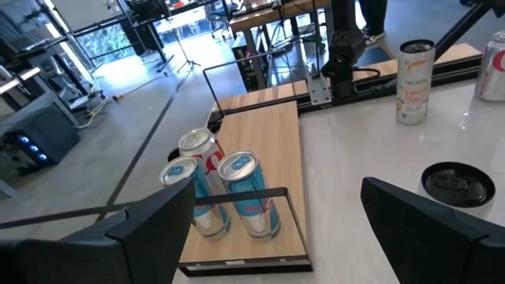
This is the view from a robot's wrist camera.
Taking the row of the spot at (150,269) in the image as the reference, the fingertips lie above it.
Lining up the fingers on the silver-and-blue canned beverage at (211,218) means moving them 0.07 m to the left and 0.17 m down.
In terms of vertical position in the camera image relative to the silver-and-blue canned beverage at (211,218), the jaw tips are further up.
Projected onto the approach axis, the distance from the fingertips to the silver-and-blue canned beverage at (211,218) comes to 0.21 m.
